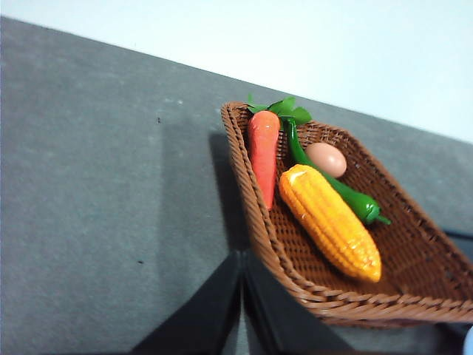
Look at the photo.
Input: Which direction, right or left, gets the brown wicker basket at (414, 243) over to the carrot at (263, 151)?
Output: Left
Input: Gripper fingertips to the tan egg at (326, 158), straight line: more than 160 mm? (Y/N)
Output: Y
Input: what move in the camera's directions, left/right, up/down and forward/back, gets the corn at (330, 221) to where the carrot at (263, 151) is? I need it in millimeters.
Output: 54 mm to the left, 67 mm up and 72 mm forward
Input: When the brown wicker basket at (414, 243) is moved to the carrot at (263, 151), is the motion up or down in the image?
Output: Up
